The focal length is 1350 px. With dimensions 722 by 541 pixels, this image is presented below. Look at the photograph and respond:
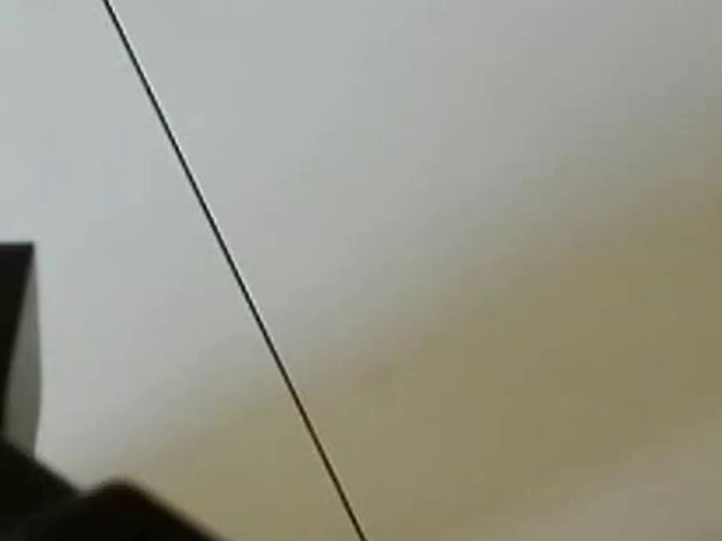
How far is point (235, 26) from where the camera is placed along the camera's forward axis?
477 mm

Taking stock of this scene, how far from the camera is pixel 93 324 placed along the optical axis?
1.623 feet

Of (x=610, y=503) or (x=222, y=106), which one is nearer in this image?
(x=222, y=106)

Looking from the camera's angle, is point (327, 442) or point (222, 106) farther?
point (327, 442)

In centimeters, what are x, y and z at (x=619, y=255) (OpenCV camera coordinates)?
(10.2, -0.7, 56.9)

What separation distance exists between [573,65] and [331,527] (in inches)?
8.12

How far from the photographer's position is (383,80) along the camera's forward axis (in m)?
0.51

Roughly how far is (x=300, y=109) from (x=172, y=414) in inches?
4.96

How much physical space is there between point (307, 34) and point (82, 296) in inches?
4.96

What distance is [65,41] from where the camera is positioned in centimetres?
45.6

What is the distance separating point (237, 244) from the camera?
0.51 m

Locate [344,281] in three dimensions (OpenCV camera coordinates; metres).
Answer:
(-0.007, 0.004, 0.527)

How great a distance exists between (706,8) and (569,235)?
0.10 m

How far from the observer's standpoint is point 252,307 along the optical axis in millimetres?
517

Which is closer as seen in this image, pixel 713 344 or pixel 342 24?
pixel 342 24

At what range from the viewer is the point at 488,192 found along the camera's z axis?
538mm

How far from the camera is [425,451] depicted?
0.57 meters

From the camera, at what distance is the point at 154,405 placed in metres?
0.51

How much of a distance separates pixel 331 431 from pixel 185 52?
16.5cm

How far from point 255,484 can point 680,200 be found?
0.672 ft

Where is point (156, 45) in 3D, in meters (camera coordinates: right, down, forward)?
(-0.072, -0.079, 0.469)
